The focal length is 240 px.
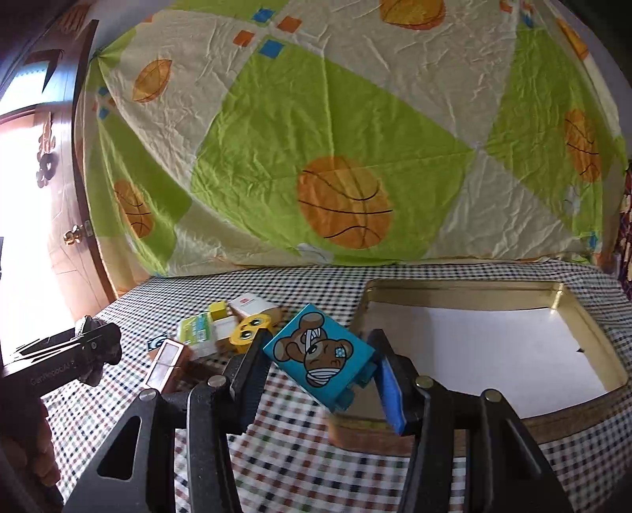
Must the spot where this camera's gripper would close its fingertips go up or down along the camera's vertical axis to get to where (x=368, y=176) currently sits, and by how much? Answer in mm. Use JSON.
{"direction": "up", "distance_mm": 185}

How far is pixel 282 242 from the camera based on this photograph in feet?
1.477

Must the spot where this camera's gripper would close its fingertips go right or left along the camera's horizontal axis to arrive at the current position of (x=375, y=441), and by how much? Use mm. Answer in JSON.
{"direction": "right", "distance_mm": 37}

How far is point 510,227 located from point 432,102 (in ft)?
0.837

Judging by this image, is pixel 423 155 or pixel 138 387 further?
pixel 423 155

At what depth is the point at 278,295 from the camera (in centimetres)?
40.1

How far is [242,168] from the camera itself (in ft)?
1.262

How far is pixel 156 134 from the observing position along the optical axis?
37.2cm

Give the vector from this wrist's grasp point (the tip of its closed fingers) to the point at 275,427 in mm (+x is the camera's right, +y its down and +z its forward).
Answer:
(-38, 98, 47)

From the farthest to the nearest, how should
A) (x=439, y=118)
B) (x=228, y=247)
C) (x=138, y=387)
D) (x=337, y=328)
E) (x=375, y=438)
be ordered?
(x=228, y=247)
(x=439, y=118)
(x=138, y=387)
(x=375, y=438)
(x=337, y=328)

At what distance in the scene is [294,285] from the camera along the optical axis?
424mm

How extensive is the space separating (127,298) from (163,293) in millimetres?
130

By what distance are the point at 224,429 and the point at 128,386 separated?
0.923 ft

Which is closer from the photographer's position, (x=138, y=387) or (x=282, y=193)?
(x=138, y=387)

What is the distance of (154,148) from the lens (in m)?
0.388

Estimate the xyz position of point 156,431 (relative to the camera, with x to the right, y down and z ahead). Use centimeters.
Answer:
(-5.0, 4.9, 5.0)

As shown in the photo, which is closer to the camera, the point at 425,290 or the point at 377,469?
the point at 377,469

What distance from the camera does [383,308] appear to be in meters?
0.297

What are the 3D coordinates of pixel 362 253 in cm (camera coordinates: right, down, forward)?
(7.6, -3.2, 42.3)

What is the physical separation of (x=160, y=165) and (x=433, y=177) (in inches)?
21.96

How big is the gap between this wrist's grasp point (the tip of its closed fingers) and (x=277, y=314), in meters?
0.202

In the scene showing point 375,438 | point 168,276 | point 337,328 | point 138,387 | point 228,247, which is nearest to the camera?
point 337,328

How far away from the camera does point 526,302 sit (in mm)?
233

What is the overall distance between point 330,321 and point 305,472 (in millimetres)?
131

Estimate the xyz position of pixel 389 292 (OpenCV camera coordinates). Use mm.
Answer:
(89, 26, 295)

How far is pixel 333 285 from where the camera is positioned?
0.406 meters

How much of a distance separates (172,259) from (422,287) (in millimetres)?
525
